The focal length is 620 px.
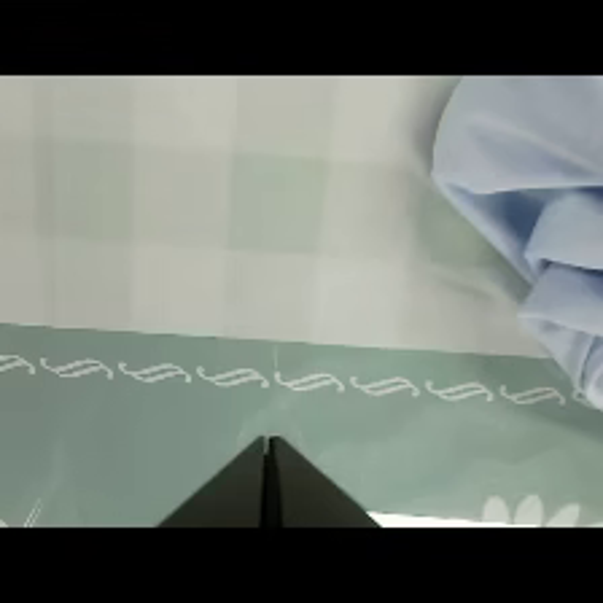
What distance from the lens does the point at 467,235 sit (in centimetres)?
27.8

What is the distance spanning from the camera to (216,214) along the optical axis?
0.27 m

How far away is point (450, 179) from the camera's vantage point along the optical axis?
0.882ft

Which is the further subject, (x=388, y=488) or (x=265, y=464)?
(x=388, y=488)

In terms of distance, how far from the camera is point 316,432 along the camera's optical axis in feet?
1.02

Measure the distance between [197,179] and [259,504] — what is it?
159 millimetres

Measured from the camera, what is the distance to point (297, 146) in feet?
0.86

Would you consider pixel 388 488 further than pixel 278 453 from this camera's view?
Yes

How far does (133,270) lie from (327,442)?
0.421 ft

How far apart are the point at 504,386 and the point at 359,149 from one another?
136 mm

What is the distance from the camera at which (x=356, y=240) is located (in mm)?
278

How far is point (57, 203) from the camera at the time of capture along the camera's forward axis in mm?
268

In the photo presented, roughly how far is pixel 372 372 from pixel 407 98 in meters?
0.12

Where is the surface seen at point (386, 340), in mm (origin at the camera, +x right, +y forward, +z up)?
(59, 294, -3)

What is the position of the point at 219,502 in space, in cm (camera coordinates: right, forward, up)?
(-1.0, 14.2, -3.9)

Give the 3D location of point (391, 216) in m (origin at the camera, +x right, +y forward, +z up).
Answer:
(0.058, 0.274, 0.053)

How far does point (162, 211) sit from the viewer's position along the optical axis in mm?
271

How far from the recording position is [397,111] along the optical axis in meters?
0.26

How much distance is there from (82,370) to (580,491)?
0.860 ft

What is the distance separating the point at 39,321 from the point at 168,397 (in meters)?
0.07

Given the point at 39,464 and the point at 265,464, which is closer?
the point at 265,464
